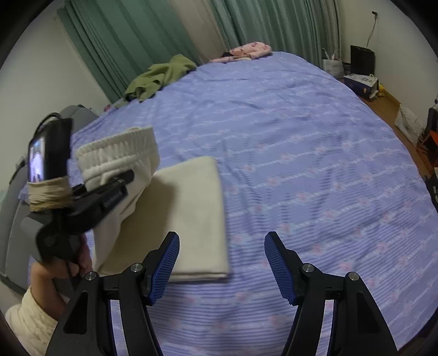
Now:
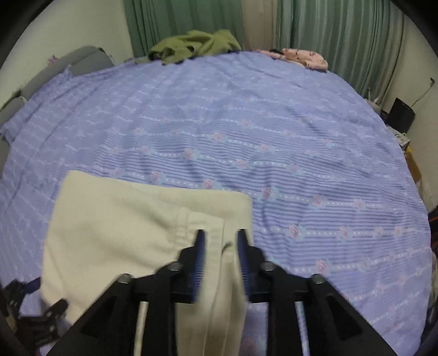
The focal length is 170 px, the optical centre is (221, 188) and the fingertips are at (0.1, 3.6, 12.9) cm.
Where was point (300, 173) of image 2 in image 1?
[245, 136]
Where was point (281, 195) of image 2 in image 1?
[234, 152]
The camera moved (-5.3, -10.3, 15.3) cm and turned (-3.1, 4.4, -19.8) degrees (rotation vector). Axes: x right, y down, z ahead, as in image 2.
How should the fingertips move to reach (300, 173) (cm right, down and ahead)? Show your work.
Match in image 1: (245, 136)
Lens distortion: too large to triangulate
Depth by eye ≈ 25.1 cm
Right of the camera ≈ 12.8 cm
Down from the camera ≈ -2.4 cm
Offset = (right, down, depth) − fingertips = (12.8, -2.4, 25.1) − (0.1, 3.6, 12.9) = (12.7, -6.0, 12.2) cm
Would closing now pinch that exact spot? no
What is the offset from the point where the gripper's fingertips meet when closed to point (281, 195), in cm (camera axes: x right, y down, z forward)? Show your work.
Match in image 1: (234, 152)
Lens distortion: small
Without the rotation = (234, 152) rotated by (3.1, -4.4, 19.8) degrees = (234, 147)
Disparity in y = 147 − 195 = -48 px
Pixels from centre = 147 − 188 = -41 px
Depth = (focal length × move down − pixels from centre × move ahead) / disparity = (170 × (-10.3) − (-41) × 15.3) / (-48) = (-1751 − (-627.3)) / (-48) = -1123.7 / (-48) = 23.4 cm
Right of the camera ≈ 8.6 cm
Down from the camera ≈ 1.1 cm
Offset = (right, down, depth) − fingertips = (8.6, 1.1, 23.4) − (0.1, 3.6, 12.9) = (8.5, -2.5, 10.5) cm
Would closing now pinch that exact spot? no
